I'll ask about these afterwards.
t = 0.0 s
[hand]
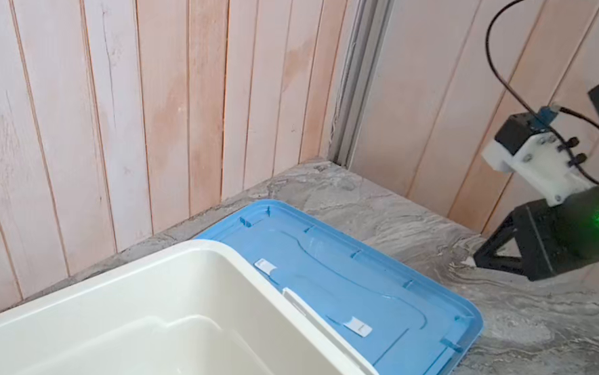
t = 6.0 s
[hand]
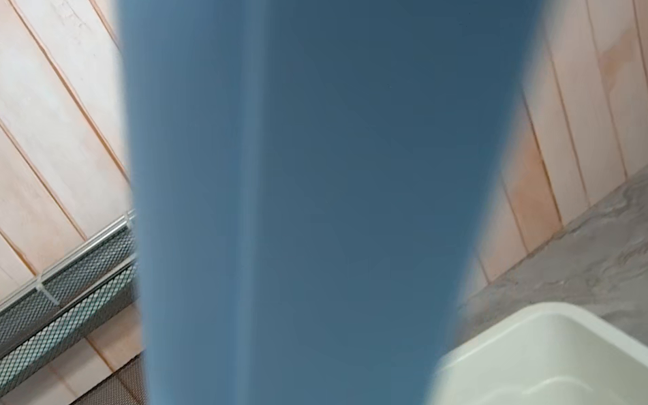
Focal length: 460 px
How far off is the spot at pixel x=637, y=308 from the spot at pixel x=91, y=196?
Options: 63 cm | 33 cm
63 cm
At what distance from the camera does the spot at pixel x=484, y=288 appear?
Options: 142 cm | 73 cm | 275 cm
73 cm
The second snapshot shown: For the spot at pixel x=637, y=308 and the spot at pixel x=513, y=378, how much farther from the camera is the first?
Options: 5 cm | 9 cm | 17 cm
17 cm
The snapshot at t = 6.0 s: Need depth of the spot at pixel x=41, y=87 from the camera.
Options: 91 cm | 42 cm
42 cm
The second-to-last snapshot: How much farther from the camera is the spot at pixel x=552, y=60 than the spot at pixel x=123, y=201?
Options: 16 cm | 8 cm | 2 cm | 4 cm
16 cm
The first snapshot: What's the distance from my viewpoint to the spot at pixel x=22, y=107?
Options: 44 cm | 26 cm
44 cm
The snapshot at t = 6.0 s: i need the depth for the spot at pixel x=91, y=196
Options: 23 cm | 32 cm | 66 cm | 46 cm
46 cm
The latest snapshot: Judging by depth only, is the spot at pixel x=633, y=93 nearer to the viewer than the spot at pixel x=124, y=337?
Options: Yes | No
No
